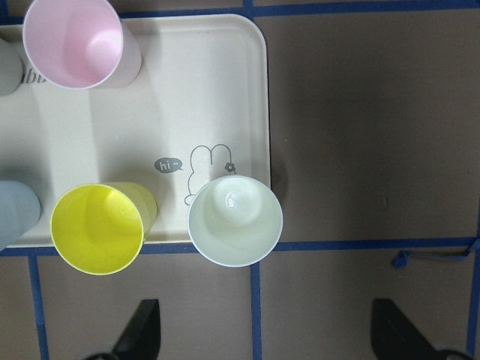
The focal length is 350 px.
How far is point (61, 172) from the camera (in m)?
0.357
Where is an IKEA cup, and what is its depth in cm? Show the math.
Position in the image: (100, 221)
Opposite edges: (57, 203), (142, 243)
Apparent span = sqrt((142 - 57)^2 + (243 - 203)^2) = 94 px
Real span: about 8.4 cm
Depth = focal length * real span / apparent span = 350 * 8.4 / 94 = 31.3 cm
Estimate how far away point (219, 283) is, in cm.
37.3
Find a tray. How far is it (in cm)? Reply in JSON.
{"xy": [187, 125], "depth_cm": 34.9}
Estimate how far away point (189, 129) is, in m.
0.349
